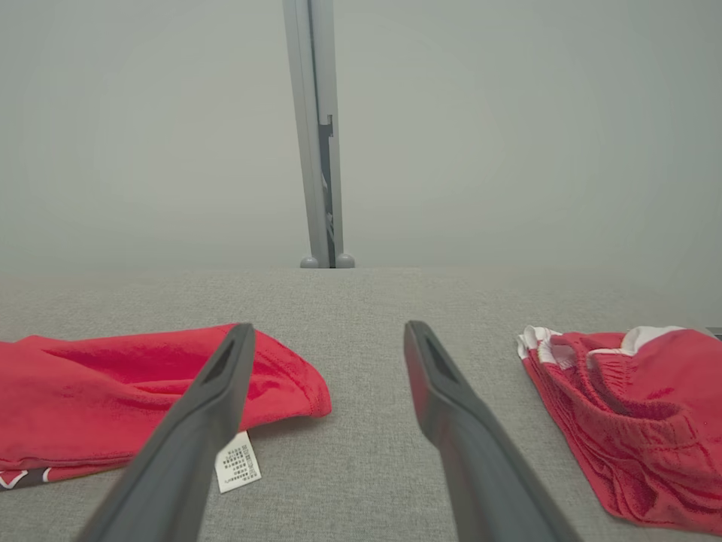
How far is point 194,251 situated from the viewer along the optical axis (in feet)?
2.511

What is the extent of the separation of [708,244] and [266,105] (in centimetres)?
84.7

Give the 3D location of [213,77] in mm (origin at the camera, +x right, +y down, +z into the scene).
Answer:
(-248, -325, 622)

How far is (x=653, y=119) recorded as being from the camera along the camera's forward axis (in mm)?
644

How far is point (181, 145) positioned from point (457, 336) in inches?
23.85

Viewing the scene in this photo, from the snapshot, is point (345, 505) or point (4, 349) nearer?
point (345, 505)

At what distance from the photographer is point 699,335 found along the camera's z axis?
0.966ft

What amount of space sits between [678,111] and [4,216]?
1286 millimetres

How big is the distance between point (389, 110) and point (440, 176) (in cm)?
14.5

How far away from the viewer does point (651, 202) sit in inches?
27.78

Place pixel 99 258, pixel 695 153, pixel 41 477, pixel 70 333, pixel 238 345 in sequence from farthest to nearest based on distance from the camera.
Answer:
pixel 99 258 > pixel 695 153 > pixel 70 333 > pixel 41 477 > pixel 238 345

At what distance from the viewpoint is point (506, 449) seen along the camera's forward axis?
7.1 centimetres

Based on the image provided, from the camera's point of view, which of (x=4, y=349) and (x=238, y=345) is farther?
(x=4, y=349)

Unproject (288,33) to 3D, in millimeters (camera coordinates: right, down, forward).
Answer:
(-116, -371, 596)

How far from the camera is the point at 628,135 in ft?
2.158

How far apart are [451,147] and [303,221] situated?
0.300 meters

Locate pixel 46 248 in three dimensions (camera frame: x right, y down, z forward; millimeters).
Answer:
(-708, -53, 764)

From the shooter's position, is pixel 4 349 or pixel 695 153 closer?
pixel 4 349

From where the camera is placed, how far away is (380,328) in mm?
349

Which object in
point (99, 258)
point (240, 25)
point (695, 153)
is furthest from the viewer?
point (99, 258)

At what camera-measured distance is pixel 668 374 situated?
0.867 ft

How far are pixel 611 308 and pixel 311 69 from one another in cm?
54.8

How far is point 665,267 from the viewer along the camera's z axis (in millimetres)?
764
